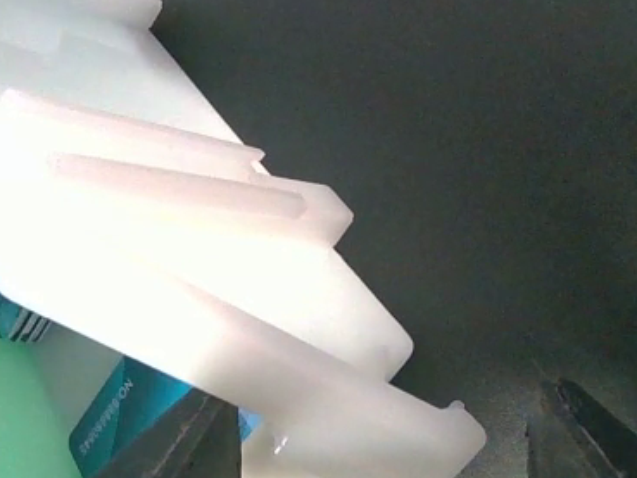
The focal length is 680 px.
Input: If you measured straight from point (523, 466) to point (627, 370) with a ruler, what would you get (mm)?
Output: 26 millimeters
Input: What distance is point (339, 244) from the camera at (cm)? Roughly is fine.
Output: 15 centimeters
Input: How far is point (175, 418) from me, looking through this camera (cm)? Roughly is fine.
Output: 8 centimeters
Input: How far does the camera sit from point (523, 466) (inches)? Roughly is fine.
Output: 5 inches
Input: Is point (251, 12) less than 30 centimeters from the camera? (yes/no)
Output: yes
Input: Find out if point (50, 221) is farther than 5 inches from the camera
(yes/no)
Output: no
